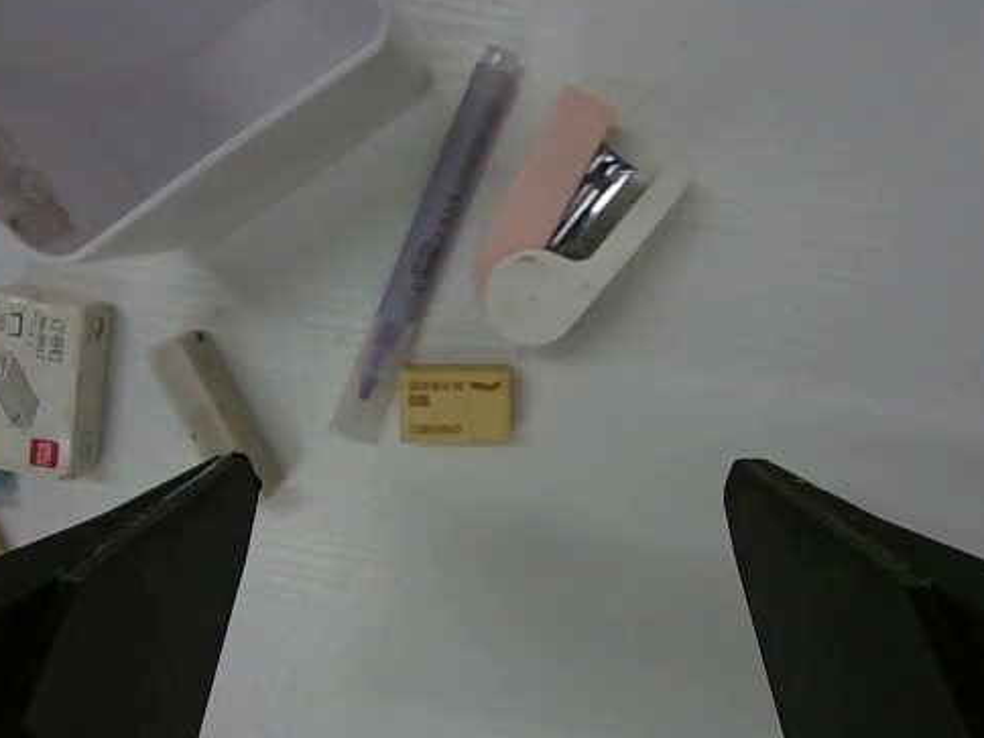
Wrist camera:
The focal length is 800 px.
width of the tan eraser at pixel x=454, y=405 in scene (metres): 0.022
the tan eraser at pixel x=454, y=405 length (metres): 0.032
the lavender pen at pixel x=495, y=80 ↔ the tan eraser at pixel x=454, y=405 distance (metres): 0.092
depth at the tan eraser at pixel x=454, y=405 (metres): 0.231
